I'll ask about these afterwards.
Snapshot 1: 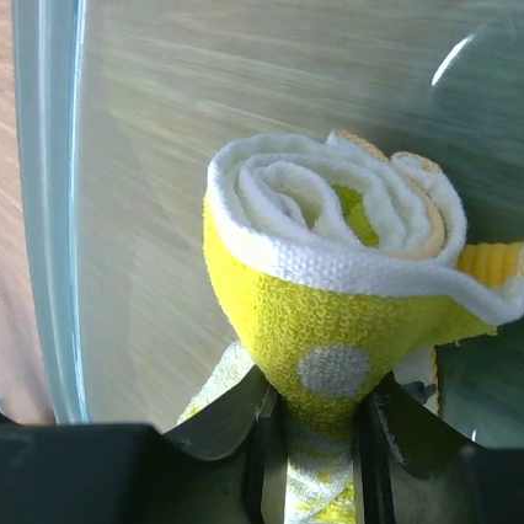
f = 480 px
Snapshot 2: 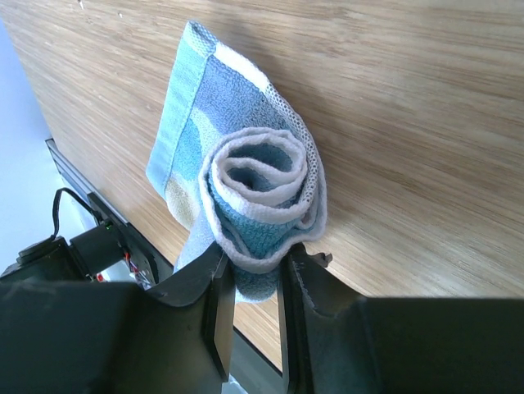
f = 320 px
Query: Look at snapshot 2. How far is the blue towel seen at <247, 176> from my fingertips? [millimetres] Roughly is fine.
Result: 37
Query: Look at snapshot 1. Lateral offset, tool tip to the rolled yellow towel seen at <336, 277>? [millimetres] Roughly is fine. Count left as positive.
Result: -4
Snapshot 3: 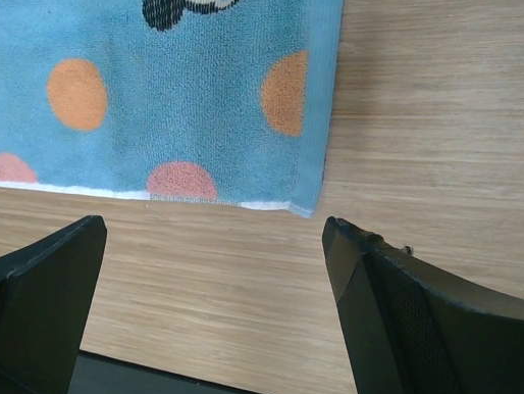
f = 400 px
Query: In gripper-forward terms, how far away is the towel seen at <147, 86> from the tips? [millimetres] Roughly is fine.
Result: 102
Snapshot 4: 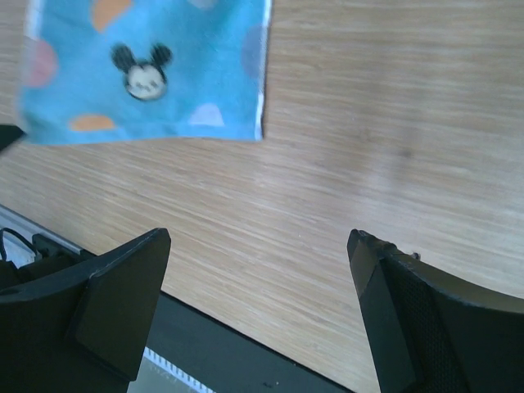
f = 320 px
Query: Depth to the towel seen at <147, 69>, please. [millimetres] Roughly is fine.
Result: 365
